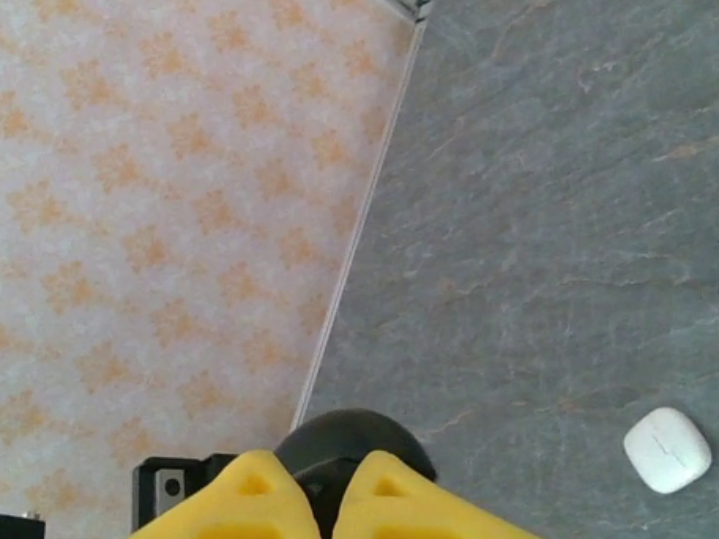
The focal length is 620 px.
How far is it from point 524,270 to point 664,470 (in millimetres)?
205

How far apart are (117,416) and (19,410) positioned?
0.335 feet

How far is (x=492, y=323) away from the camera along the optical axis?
553 mm

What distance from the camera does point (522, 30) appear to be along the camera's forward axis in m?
0.657

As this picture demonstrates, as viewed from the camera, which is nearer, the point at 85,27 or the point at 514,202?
the point at 514,202

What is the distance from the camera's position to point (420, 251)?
662mm

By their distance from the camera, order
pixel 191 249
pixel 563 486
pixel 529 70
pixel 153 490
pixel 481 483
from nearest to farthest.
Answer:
1. pixel 153 490
2. pixel 563 486
3. pixel 481 483
4. pixel 529 70
5. pixel 191 249

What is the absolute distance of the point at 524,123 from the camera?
0.606 meters

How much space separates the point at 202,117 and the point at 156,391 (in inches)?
12.99

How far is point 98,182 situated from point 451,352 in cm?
41.9

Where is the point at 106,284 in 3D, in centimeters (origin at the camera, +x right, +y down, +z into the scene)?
(-28.1, 1.7, 67.2)

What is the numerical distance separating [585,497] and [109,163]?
1.855 ft

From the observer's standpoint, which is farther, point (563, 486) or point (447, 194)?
point (447, 194)

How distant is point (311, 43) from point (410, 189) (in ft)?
0.872

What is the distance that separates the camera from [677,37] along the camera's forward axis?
1.656ft

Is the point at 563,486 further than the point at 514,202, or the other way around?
the point at 514,202

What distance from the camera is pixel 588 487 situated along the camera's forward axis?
435mm

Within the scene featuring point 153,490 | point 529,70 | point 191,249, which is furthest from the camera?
point 191,249

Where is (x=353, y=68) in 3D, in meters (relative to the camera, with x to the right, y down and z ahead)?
(-0.008, -0.282, 0.858)

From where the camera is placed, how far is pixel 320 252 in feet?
2.745

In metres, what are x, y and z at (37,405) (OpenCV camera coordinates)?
(-0.341, 0.144, 0.635)

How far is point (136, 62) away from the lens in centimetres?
68.1

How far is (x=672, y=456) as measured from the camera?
0.382m
